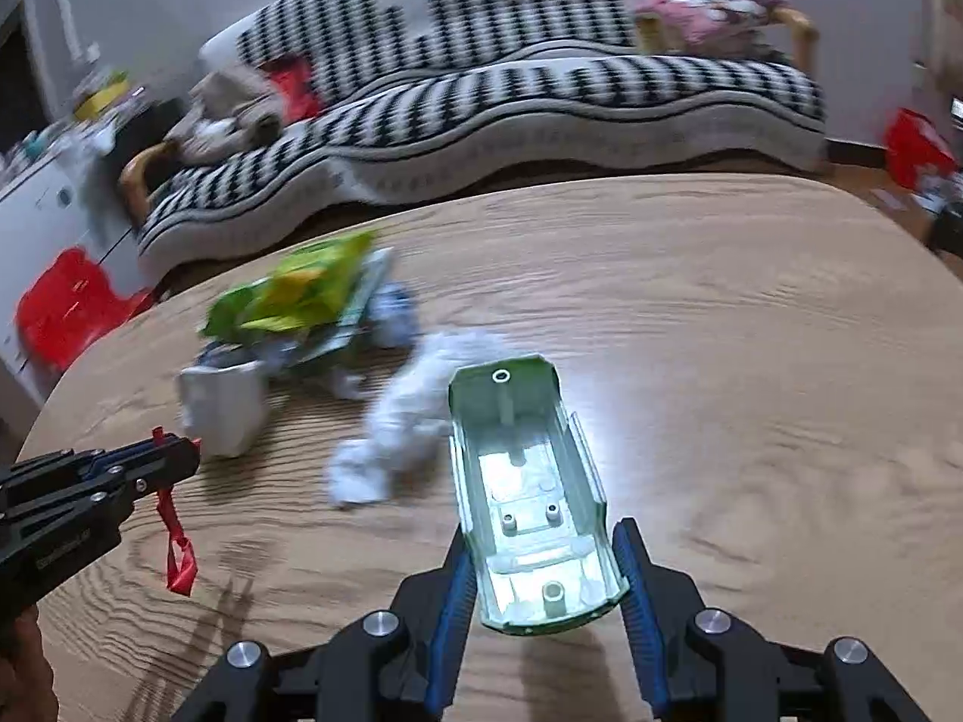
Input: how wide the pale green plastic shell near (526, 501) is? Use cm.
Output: 3.6
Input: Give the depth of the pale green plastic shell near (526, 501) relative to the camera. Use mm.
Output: 117
